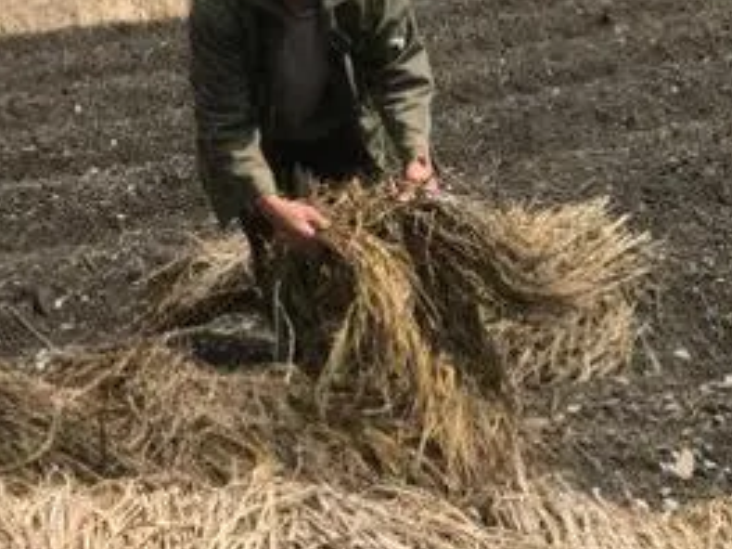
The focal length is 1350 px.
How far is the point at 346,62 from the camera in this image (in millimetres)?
4337

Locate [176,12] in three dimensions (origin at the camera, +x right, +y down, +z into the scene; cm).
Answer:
(-220, -306, 1580)

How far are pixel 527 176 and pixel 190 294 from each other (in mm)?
2644

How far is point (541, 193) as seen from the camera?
22.4 ft

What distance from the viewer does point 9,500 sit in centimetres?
300

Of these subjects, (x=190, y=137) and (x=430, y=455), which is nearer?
(x=430, y=455)

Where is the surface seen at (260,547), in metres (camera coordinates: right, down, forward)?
(-0.21, 0.55, 2.77)

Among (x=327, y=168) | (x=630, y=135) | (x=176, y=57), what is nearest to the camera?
(x=327, y=168)

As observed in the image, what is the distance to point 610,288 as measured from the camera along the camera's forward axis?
16.9 ft

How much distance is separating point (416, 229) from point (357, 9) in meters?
0.71

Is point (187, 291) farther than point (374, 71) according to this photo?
Yes

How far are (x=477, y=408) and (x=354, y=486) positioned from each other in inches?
22.0

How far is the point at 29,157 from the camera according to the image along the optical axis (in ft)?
30.6

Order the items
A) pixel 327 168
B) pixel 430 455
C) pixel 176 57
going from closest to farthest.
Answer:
1. pixel 430 455
2. pixel 327 168
3. pixel 176 57

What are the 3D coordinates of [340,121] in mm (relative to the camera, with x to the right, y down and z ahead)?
(-82, -513, 4516)

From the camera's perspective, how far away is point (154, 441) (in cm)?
378

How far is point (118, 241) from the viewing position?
7.22 meters

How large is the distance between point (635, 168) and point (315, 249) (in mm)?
3518

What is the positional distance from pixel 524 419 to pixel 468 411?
34 cm

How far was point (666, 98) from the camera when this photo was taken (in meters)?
9.08

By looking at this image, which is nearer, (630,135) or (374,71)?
(374,71)

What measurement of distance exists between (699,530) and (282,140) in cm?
205

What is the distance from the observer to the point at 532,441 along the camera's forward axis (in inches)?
164
